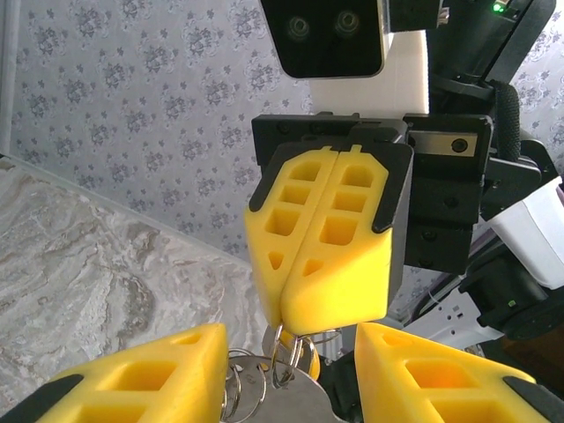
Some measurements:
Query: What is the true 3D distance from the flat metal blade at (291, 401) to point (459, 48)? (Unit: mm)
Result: About 188 mm.
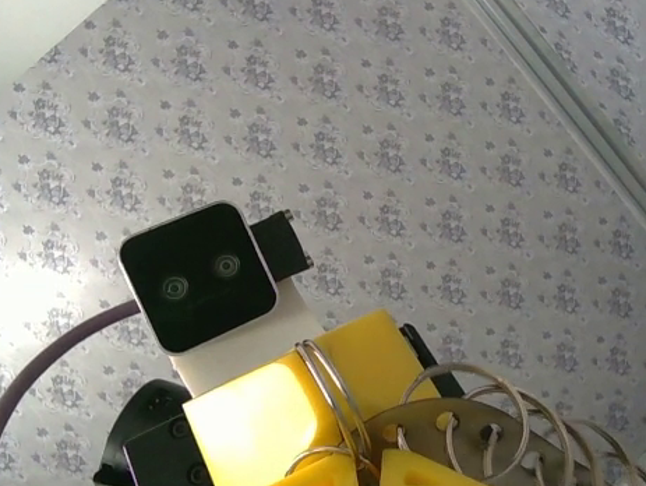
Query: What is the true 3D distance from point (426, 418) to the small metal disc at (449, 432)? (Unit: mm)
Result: About 6 mm.
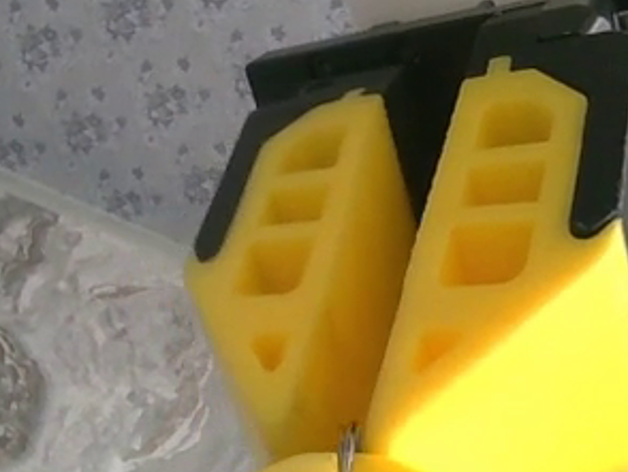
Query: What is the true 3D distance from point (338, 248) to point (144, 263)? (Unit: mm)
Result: About 632 mm.
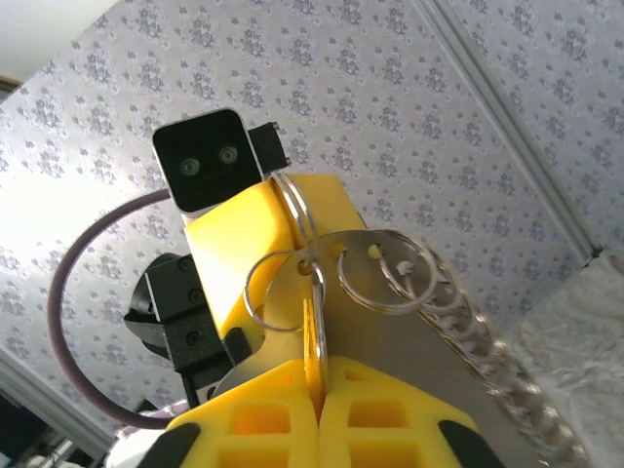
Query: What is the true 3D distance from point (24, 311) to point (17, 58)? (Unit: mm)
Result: About 2457 mm.
